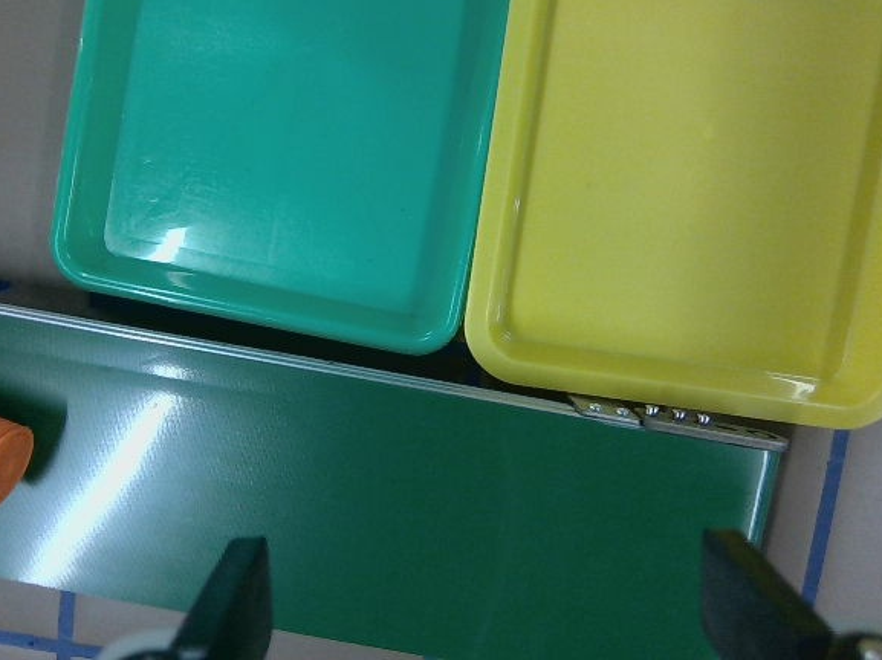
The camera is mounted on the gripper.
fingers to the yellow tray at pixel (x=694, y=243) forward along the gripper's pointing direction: 29 centimetres.
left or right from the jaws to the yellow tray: Right.
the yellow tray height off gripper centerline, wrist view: Up 6 centimetres.
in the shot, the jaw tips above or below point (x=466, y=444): Below.
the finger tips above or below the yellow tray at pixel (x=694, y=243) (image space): Below.
